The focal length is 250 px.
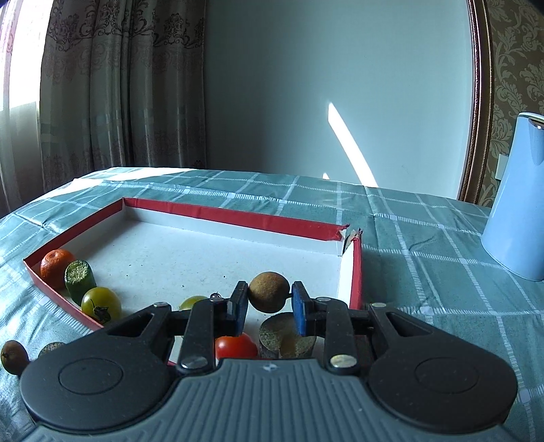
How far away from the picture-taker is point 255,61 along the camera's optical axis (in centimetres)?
99.0

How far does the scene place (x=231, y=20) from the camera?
3.092 ft

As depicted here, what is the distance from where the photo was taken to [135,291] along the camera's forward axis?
0.690 ft

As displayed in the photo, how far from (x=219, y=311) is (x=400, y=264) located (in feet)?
0.779

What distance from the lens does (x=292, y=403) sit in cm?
4.3

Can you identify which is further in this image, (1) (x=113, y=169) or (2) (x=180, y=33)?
(2) (x=180, y=33)

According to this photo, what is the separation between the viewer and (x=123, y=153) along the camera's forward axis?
889 millimetres

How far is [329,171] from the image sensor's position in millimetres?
1041

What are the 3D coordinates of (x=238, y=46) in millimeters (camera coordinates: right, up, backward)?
(-150, 865, -991)

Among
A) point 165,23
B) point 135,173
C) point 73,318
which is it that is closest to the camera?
point 73,318

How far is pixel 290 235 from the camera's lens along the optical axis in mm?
281

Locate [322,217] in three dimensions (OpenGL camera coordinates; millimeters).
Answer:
(78, 15, -371)

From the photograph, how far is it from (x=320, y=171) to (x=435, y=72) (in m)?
0.651

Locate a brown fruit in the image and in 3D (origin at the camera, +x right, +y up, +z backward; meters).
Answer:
(269,291), at (0.000, -0.034, -0.131)

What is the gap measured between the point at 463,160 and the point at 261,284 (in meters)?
0.912

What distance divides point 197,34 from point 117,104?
2.028 ft

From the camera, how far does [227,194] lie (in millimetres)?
431

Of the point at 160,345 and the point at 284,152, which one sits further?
the point at 284,152

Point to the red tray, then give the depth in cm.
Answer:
(238, 215), 29.3 cm
